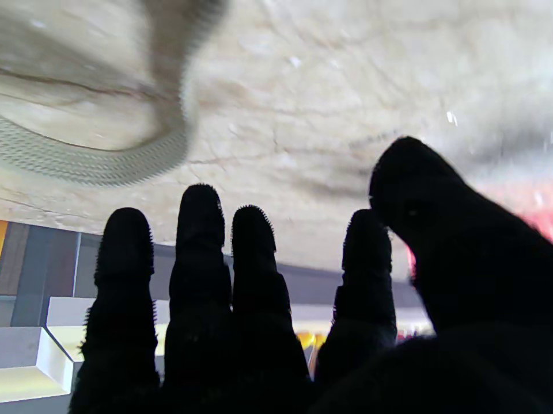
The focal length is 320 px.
point (15, 211)/point (284, 134) closer to camera: point (284, 134)
point (137, 101)/the beige woven belt at pixel (59, 158) closer to camera: point (137, 101)
point (328, 181)/point (72, 263) closer to camera: point (328, 181)
sensor-to-point (59, 144) distance: 21.8 centimeters
d(the beige woven belt at pixel (59, 158), point (284, 134)): 17.4 centimeters
